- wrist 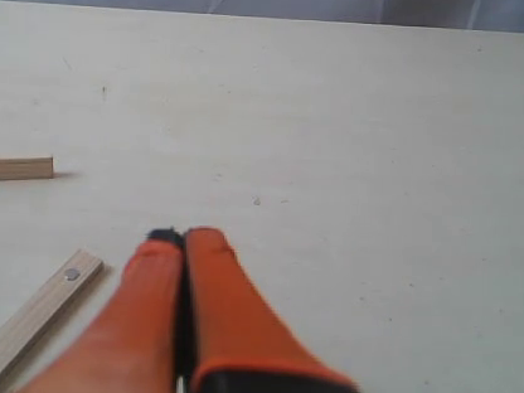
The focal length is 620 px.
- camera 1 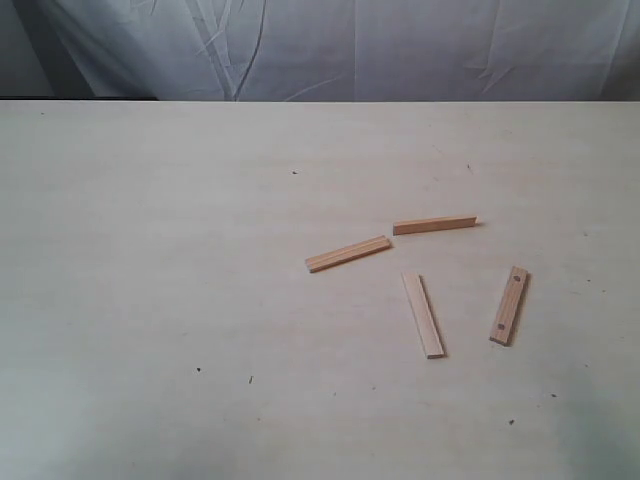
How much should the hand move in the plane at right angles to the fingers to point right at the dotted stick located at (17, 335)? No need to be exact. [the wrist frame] In the plane normal to the approach direction, the tool must move to align with the dotted stick located at (17, 335) by 85 mm to the left and 147 mm down.
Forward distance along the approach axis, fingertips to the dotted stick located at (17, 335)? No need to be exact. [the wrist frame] Moving straight along its axis, the tool tip reaches the level of the dotted stick located at (17, 335) after 157 mm.
